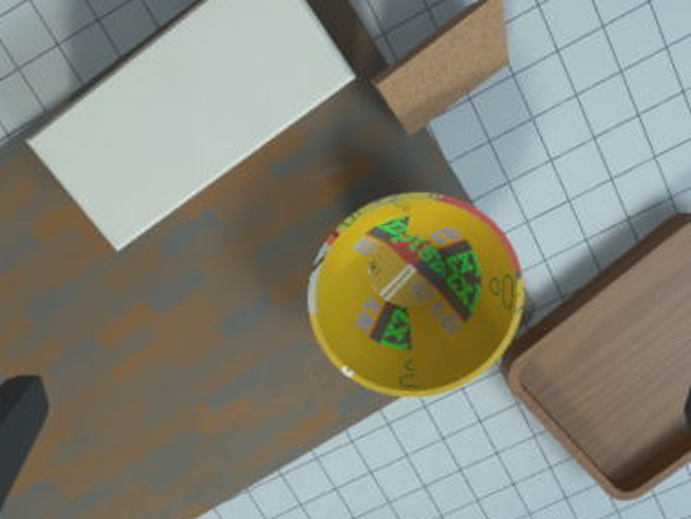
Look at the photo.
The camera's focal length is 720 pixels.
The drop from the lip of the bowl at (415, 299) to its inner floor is 42 mm.
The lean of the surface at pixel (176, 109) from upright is 90°.
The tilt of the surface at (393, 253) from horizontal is 0°.
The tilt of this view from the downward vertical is 15°.
